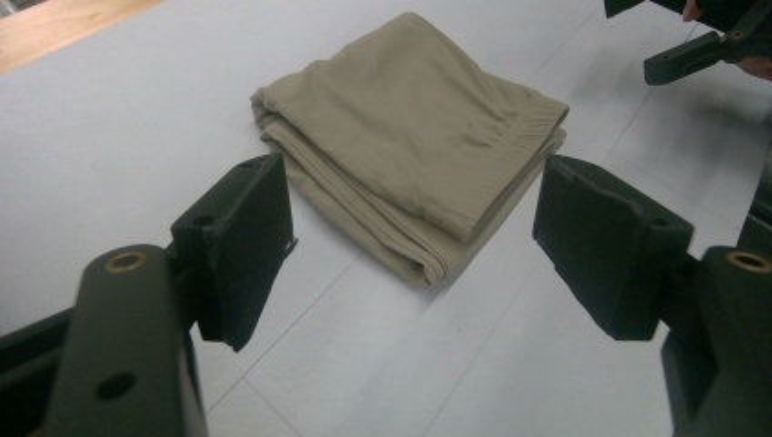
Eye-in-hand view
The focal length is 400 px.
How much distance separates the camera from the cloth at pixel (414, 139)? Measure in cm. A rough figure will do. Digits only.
28
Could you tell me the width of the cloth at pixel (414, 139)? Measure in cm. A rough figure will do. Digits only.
18
